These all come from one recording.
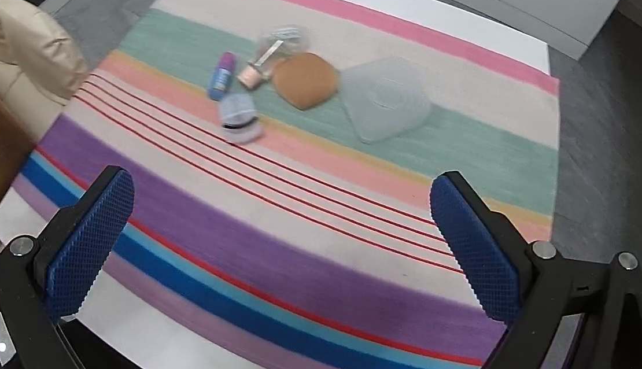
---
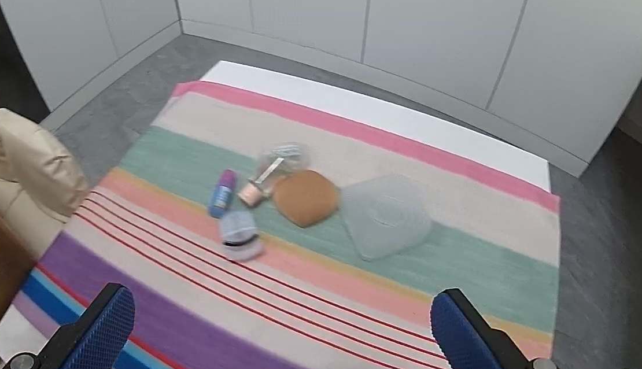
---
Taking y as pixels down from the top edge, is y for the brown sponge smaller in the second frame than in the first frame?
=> No
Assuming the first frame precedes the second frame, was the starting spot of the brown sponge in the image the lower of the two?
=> No
